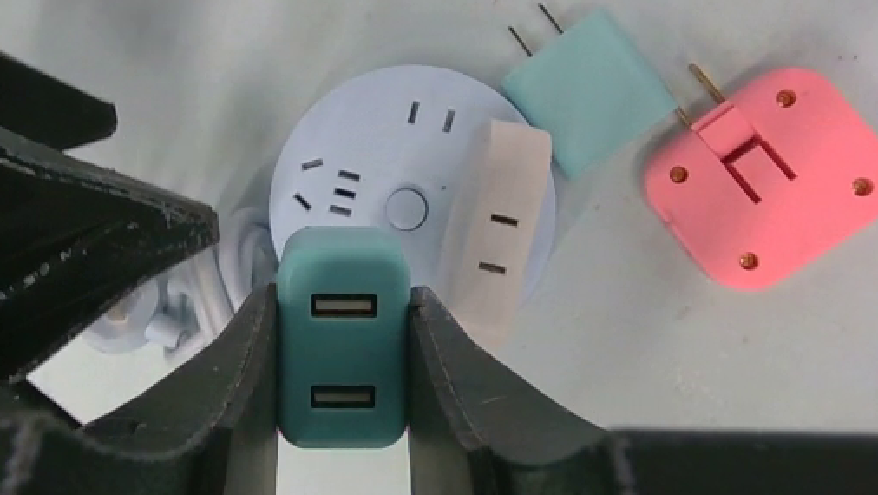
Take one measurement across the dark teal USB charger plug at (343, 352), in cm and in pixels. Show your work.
True size ≈ 4.3 cm
Edge pixels: (343, 228), (343, 447)
Size in the image = 447 - 228 = 219 px
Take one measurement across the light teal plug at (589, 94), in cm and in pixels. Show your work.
True size ≈ 4.1 cm
Edge pixels: (551, 40), (624, 144)
Size in the image = √((624 - 551)² + (144 - 40)²) = 127 px
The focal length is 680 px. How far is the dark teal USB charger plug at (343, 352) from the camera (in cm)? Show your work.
Distance = focal length · true size / size in the image = 680 · 4.3 / 219 = 13.4 cm
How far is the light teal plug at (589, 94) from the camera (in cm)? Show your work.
Distance = focal length · true size / size in the image = 680 · 4.1 / 127 = 22.0 cm
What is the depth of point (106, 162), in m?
0.300
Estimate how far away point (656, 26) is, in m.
0.238
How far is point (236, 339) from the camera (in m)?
0.110
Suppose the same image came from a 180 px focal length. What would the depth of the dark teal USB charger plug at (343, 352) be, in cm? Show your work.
Distance = focal length · true size / size in the image = 180 · 4.3 / 219 = 3.5 cm
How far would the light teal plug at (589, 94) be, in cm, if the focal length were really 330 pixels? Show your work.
Distance = focal length · true size / size in the image = 330 · 4.1 / 127 = 10.7 cm
